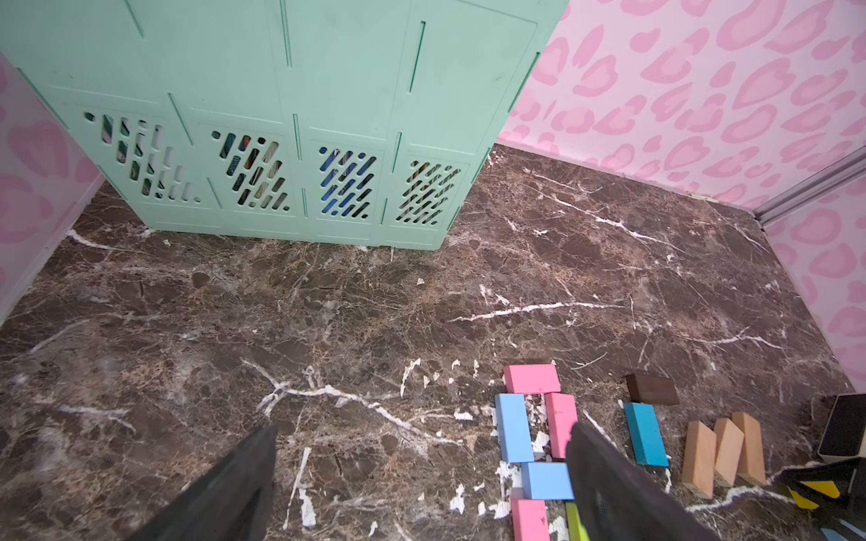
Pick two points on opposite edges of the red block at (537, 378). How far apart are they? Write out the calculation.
Real span ~ 6.3 cm
Edge pixels: (505, 380), (558, 378)
Span in pixels = sqrt((558 - 505)**2 + (380 - 378)**2) = 53 px
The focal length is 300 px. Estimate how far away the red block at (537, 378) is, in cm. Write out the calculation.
Depth = focal length * real span / span in pixels = 300 * 6.3 / 53 = 35.7 cm
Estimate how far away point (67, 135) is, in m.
0.33
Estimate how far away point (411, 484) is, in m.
0.28
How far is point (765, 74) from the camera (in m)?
0.47
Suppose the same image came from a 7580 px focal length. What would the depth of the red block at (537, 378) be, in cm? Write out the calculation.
Depth = focal length * real span / span in pixels = 7580 * 6.3 / 53 = 901.0 cm
